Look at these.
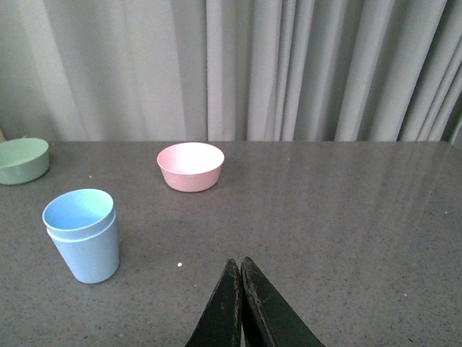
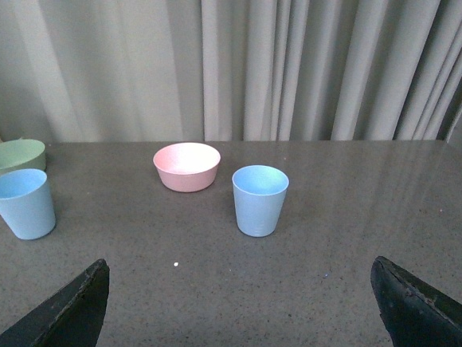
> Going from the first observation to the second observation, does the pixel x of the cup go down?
no
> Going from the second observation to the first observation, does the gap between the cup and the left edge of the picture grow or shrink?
shrink
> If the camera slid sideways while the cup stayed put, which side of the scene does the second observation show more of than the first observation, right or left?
left
